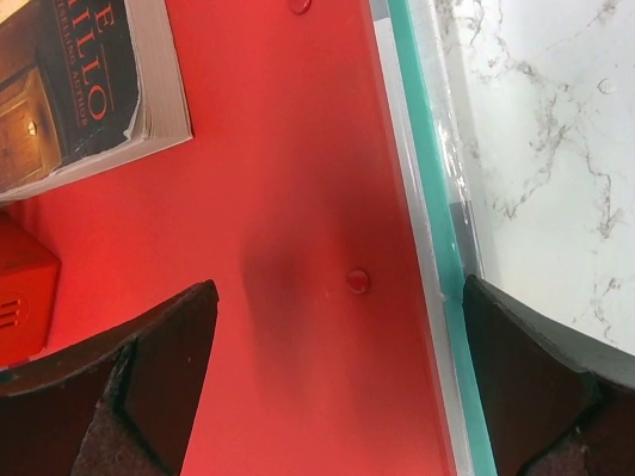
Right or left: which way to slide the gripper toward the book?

left

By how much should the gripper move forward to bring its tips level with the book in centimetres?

7.4

